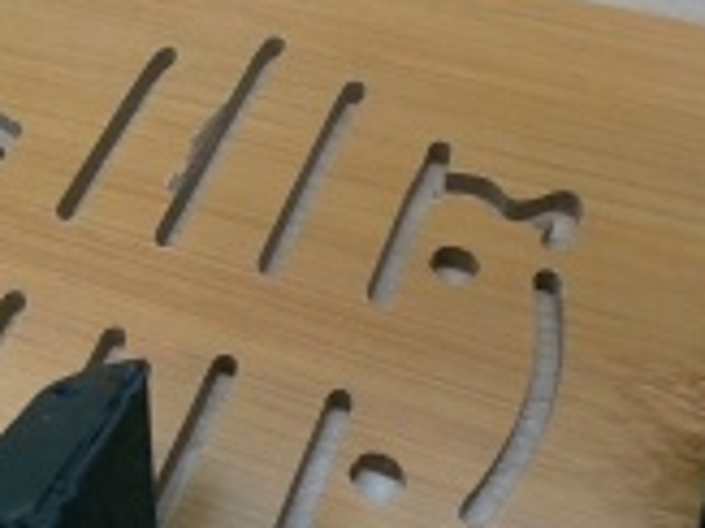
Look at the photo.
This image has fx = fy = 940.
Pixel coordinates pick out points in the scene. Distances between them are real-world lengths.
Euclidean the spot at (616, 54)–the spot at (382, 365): 0.064 m
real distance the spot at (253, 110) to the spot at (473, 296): 0.046 m
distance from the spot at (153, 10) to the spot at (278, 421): 0.076 m
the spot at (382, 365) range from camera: 0.119 m
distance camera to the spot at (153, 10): 0.156 m
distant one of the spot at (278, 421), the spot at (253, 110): the spot at (253, 110)
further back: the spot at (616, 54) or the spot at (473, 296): the spot at (616, 54)
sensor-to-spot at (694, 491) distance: 0.106 m
